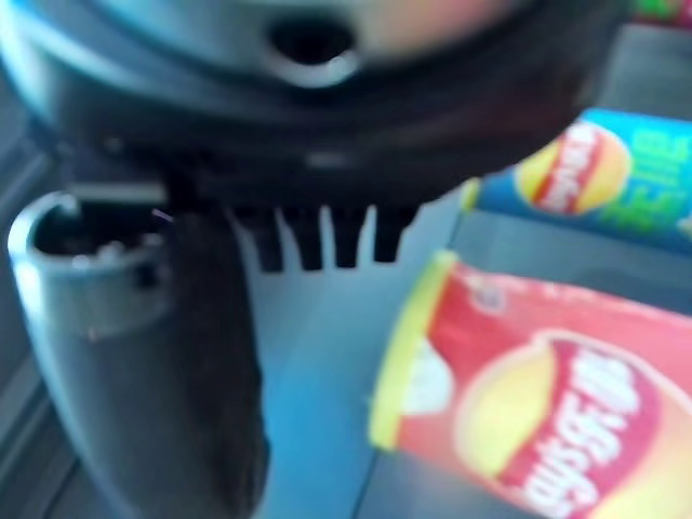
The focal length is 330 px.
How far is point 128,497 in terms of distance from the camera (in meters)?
0.07

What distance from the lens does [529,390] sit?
97 mm

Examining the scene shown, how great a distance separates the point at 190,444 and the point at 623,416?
0.11 metres

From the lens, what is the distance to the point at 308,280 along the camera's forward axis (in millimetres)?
360

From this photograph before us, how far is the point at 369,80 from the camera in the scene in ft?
0.15

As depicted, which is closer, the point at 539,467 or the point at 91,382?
the point at 91,382

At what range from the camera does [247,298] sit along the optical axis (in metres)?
0.08

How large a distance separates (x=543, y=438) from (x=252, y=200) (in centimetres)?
10.2

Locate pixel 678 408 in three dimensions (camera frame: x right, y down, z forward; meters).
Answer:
(0.090, 0.037, 0.087)

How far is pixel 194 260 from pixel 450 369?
8.2 cm

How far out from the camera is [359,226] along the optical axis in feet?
0.32

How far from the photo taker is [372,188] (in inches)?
2.50

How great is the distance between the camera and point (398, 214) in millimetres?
90

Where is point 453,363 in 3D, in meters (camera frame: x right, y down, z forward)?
(0.035, 0.030, 0.104)

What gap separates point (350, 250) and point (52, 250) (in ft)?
0.24

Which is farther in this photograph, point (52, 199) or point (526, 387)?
point (526, 387)

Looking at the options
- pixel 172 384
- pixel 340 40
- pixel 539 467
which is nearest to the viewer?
pixel 340 40

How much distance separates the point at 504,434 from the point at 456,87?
96mm

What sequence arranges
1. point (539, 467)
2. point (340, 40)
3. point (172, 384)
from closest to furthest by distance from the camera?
point (340, 40), point (172, 384), point (539, 467)

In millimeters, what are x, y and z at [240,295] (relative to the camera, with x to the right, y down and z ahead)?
(-24, 6, 76)

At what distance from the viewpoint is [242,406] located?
0.08m

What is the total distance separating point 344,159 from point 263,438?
3.25 inches

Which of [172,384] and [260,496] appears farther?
[260,496]
